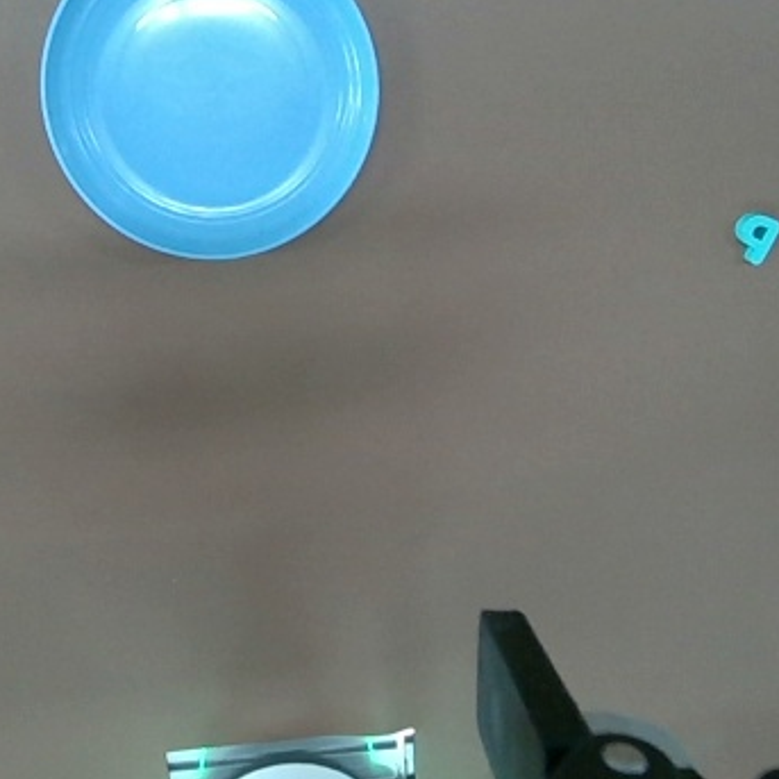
Distance from the claw tips to the blue plate @ (x=212, y=89) is estimated at forty-one centimetres.
